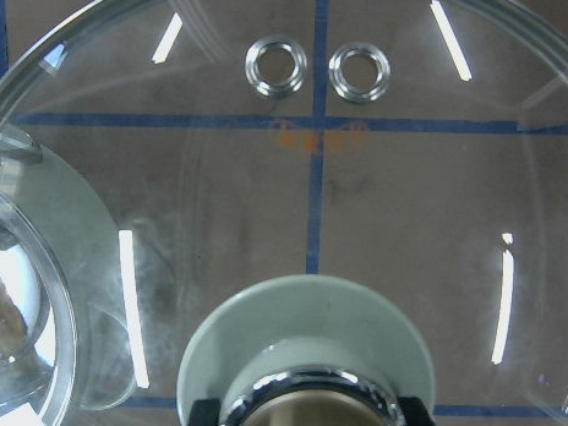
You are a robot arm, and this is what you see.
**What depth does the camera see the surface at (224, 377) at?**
15 cm

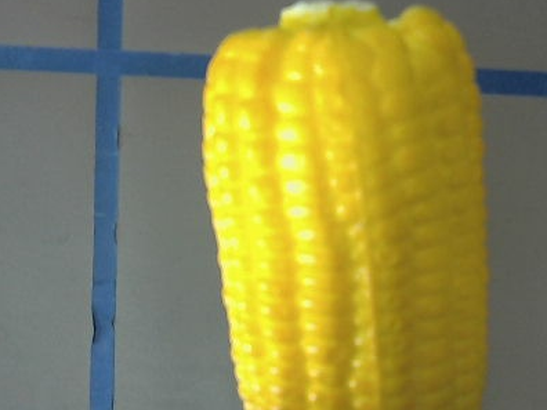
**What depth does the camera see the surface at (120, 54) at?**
26 cm

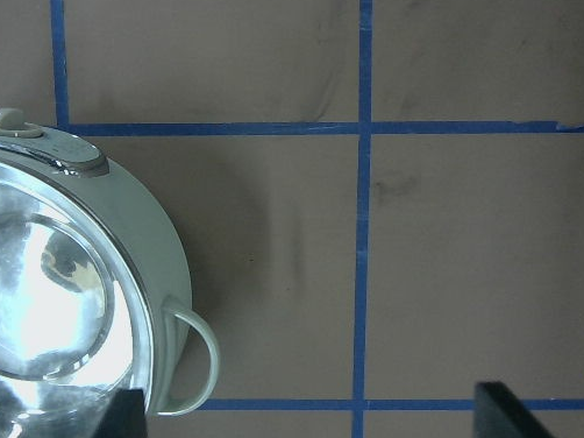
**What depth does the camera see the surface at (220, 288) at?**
45 cm

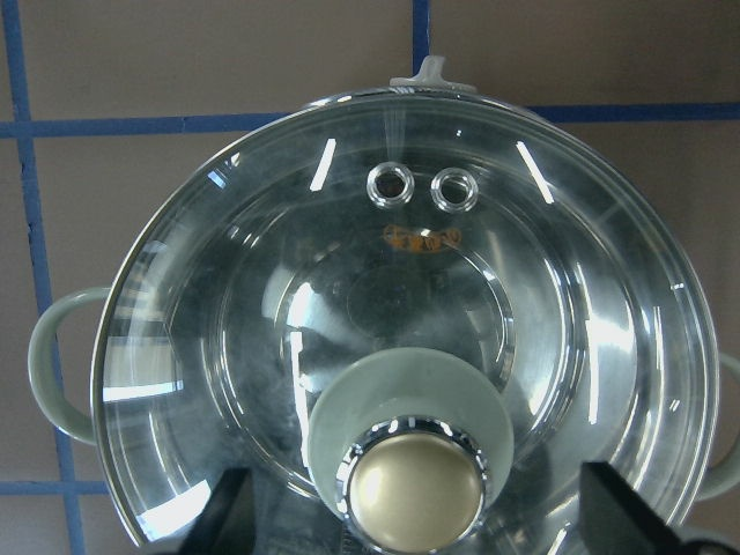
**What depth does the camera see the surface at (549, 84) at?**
31 cm

